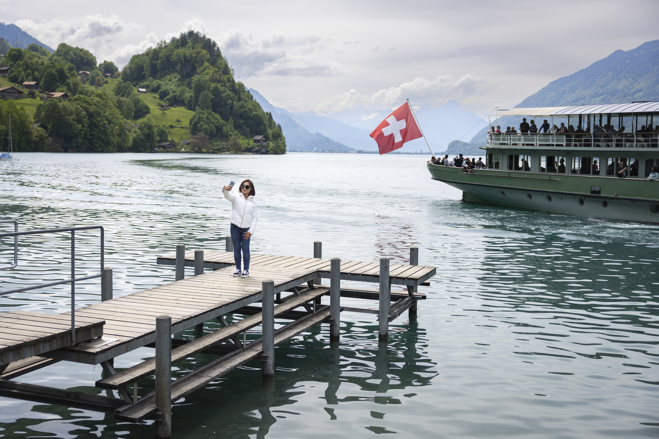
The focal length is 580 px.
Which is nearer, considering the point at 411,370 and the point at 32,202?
the point at 411,370

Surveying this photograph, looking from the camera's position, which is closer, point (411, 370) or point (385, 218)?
point (411, 370)

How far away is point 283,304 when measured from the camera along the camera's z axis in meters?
12.6

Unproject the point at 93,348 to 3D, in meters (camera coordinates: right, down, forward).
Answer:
(-3.07, 1.68, 7.59)

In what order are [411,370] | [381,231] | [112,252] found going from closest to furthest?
1. [411,370]
2. [112,252]
3. [381,231]

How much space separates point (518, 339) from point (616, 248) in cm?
1647

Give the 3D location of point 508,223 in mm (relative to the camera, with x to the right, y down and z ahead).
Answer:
(11188, 254, 36500)

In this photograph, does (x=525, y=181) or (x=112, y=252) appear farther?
(x=525, y=181)

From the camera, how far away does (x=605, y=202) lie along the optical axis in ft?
123

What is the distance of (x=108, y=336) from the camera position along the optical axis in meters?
8.11

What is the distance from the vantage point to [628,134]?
3734 centimetres

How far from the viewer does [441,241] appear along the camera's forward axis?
29516 mm

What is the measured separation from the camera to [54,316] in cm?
834

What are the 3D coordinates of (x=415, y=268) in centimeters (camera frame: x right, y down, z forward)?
(212, 120, 1433)

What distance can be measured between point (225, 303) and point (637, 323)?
1069cm

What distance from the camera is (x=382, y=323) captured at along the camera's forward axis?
42.8 feet

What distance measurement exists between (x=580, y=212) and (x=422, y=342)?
1186 inches

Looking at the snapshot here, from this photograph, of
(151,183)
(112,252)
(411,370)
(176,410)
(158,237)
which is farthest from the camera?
(151,183)

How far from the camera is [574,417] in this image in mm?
9281

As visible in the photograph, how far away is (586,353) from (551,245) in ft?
53.5

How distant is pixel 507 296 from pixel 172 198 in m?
37.0

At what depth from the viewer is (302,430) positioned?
28.8ft

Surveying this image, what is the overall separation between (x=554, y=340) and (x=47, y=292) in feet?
43.6
